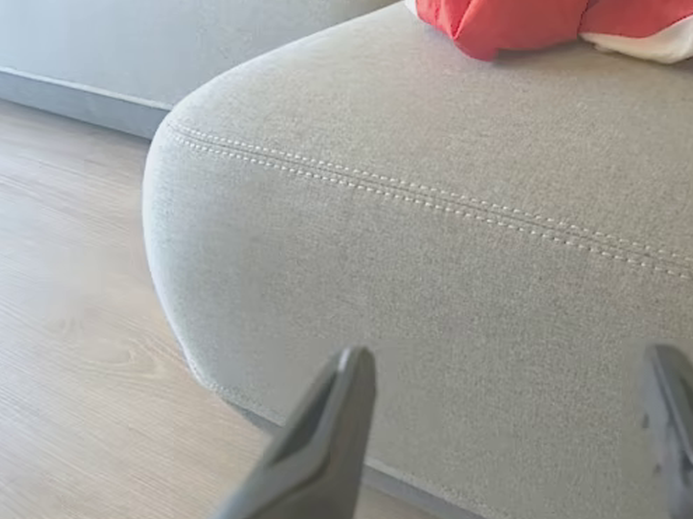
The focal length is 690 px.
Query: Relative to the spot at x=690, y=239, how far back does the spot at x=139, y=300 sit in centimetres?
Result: 63.2 cm
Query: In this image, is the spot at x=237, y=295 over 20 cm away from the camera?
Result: yes
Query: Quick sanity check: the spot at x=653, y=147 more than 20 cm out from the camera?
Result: yes
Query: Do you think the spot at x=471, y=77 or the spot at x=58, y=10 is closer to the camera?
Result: the spot at x=471, y=77
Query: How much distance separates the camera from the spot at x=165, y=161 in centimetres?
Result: 53.0 cm
